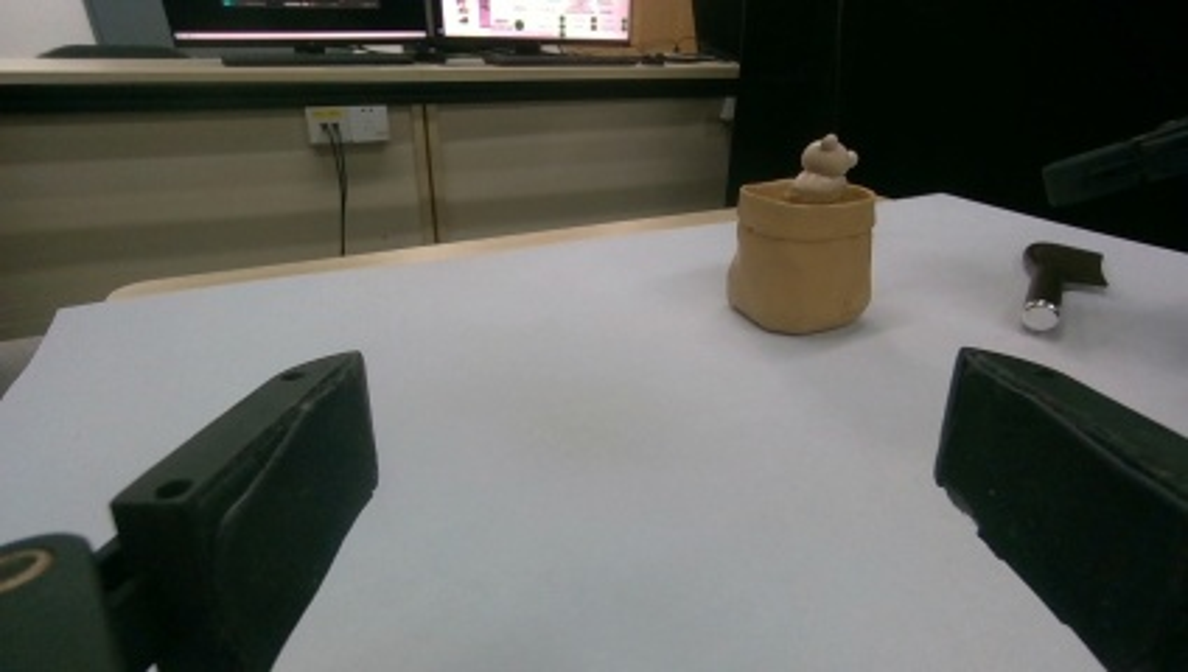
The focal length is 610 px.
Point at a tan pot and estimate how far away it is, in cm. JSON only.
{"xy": [797, 281], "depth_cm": 33.9}
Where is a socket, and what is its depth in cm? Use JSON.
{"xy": [360, 119], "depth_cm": 135.2}
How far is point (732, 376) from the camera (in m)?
0.314
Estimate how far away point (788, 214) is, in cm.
32.5
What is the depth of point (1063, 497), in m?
0.070
